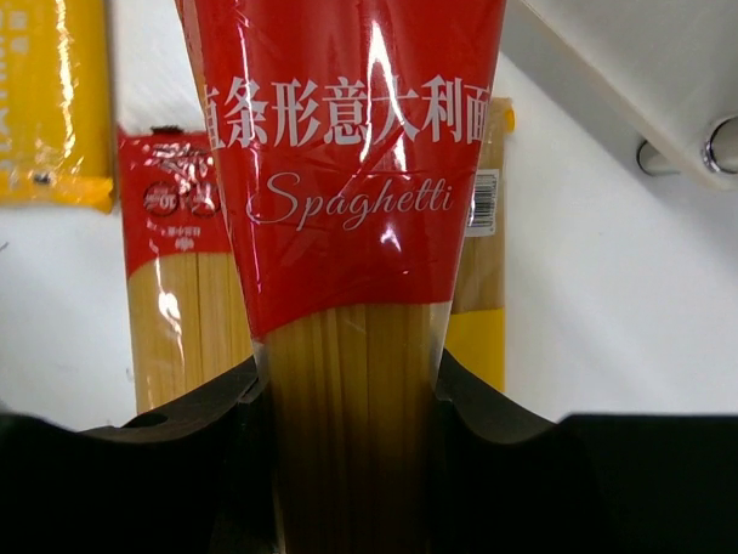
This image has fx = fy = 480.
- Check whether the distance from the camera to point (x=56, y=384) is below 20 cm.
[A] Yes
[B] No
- [B] No
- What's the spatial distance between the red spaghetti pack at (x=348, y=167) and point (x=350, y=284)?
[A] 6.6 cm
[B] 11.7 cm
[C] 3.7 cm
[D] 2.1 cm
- [D] 2.1 cm
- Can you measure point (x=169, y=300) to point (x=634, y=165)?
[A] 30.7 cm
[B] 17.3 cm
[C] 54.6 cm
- [A] 30.7 cm
